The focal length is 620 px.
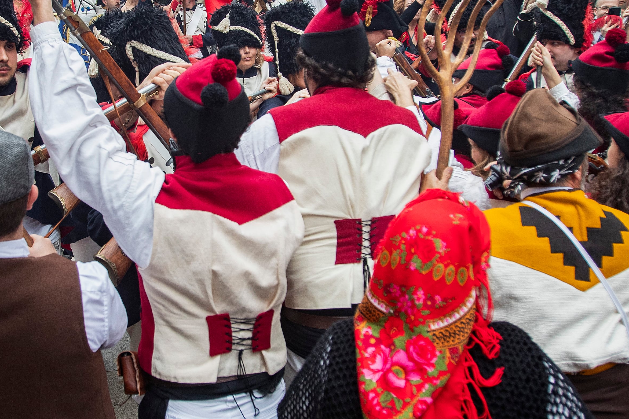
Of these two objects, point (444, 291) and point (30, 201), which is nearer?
point (444, 291)

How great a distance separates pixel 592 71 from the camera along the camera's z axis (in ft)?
12.7

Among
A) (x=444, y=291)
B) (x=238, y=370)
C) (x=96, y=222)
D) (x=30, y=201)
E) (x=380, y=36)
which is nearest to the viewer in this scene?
(x=444, y=291)

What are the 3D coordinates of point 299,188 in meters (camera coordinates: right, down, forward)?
(-0.08, -0.09, 2.52)

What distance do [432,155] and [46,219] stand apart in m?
1.93

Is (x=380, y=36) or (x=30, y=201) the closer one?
(x=30, y=201)

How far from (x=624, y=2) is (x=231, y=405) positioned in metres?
7.20

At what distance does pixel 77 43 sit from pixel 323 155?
14.2 feet

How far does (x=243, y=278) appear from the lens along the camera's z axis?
1.98 m

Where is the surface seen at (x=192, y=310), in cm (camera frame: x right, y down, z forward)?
(-40, 32, 198)

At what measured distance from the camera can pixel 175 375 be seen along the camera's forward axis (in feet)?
6.58

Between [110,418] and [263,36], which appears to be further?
[263,36]

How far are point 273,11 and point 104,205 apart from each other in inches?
148

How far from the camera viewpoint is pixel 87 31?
253 cm

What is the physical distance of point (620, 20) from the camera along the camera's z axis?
6.33 meters

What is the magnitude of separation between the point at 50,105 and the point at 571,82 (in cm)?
380

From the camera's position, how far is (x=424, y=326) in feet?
4.94

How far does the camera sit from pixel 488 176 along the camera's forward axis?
2593 mm

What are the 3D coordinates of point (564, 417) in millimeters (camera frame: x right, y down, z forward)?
(544, 461, 1568)

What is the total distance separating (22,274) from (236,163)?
2.50ft

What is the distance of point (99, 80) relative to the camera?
4.02 meters

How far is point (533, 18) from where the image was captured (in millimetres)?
5281

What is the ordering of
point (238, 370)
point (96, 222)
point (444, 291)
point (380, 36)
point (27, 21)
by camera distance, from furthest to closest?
point (27, 21), point (380, 36), point (96, 222), point (238, 370), point (444, 291)
